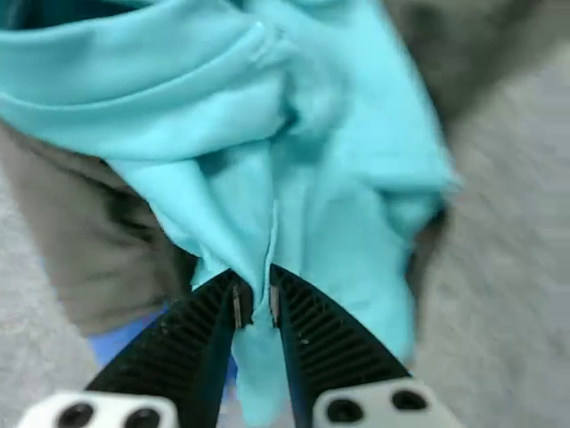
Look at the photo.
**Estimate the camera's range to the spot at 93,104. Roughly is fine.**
It's about 13 centimeters away.

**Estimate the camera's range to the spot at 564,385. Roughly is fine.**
It's about 22 centimeters away.

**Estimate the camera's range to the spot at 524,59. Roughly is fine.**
It's about 21 centimeters away.

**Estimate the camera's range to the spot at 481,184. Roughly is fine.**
It's about 21 centimeters away.

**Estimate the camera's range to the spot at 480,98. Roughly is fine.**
It's about 21 centimeters away.

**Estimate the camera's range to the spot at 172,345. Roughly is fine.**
It's about 9 centimeters away.

